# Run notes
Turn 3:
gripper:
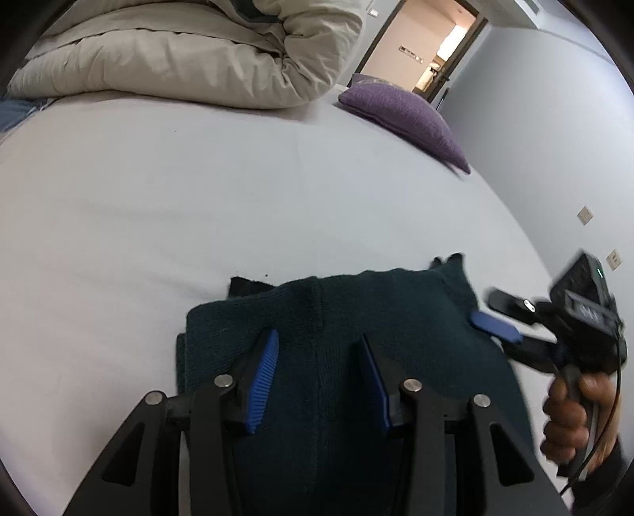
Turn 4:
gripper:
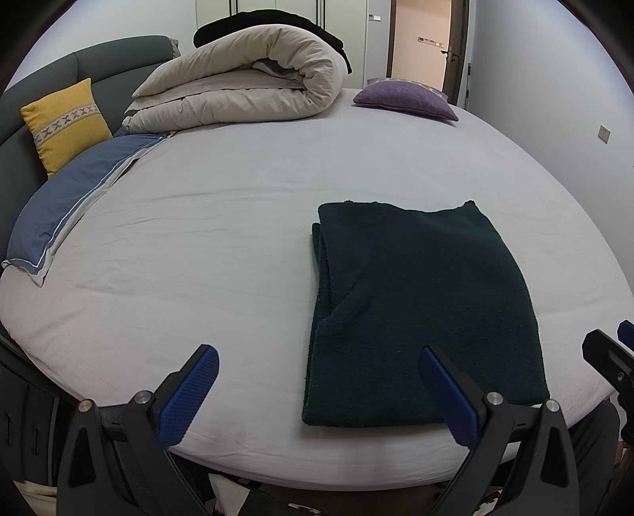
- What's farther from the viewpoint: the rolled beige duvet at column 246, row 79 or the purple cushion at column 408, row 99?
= purple cushion
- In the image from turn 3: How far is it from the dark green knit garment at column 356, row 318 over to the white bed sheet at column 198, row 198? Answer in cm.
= 14.7
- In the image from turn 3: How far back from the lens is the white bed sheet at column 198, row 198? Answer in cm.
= 17.0
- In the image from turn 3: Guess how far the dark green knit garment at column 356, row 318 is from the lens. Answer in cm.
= 14.0
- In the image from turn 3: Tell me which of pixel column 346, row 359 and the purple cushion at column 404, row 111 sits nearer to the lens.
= pixel column 346, row 359
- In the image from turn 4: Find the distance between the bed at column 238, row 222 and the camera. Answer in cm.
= 33.2
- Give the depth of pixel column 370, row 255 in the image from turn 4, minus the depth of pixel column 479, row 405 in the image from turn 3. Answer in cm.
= 18.1
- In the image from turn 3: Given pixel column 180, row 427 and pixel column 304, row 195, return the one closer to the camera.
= pixel column 180, row 427
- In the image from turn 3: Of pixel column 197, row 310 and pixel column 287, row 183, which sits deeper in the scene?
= pixel column 287, row 183
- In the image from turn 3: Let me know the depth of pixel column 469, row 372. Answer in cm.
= 14.4
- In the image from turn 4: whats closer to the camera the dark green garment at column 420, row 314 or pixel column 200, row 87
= dark green garment at column 420, row 314
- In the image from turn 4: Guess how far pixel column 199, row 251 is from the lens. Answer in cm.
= 29.6
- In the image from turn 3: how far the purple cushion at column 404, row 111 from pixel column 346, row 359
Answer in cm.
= 65.6
